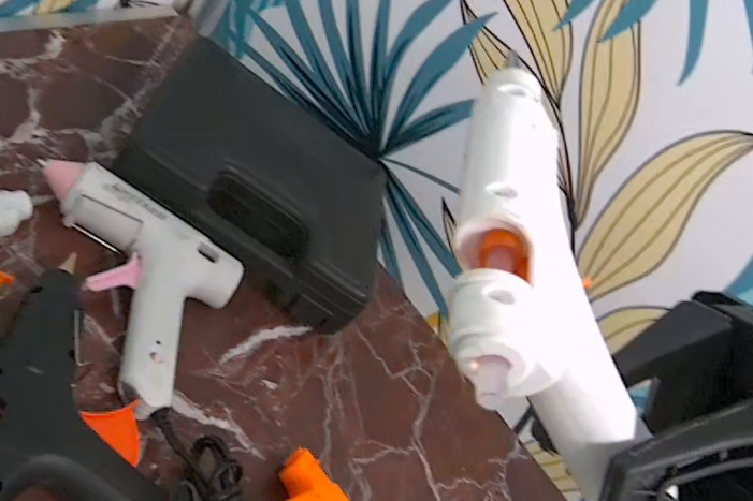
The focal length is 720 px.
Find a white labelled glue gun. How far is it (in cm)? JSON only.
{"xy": [525, 341], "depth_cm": 17.5}
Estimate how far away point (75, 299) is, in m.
0.47
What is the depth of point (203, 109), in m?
0.61
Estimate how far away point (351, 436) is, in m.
0.59
